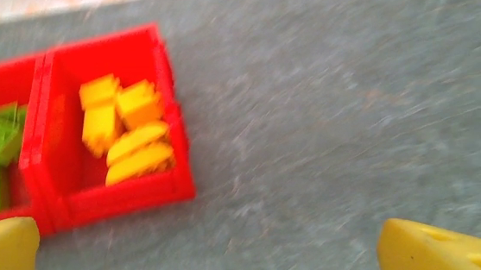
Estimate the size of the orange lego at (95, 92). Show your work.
Physical span ≈ 4.3 cm
Endpoints: (80, 98), (119, 85)
Span in pixels = √((119 - 80)² + (98 - 85)²) = 41 px
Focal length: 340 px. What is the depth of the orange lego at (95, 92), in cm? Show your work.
Distance from the camera = focal length × physical span / span in pixels = 340 × 4.3 / 41 = 35.7 cm
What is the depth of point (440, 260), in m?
0.070
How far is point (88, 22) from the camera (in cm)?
51.6
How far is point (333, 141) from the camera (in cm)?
33.1
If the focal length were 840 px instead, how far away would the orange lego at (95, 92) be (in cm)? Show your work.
Distance from the camera = focal length × physical span / span in pixels = 840 × 4.3 / 41 = 88.1 cm
